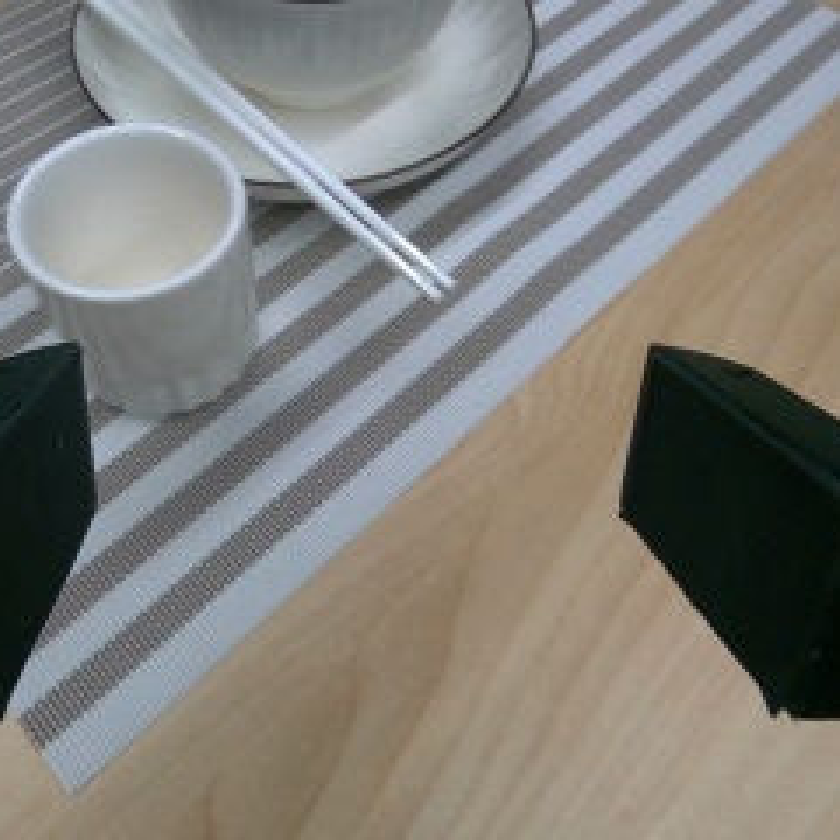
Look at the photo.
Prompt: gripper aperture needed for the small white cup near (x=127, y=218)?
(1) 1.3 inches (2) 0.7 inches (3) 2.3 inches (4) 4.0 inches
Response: 3

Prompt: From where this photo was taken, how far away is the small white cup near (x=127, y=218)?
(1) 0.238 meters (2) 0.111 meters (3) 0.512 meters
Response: 1

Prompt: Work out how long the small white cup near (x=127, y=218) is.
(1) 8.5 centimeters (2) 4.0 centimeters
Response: 1

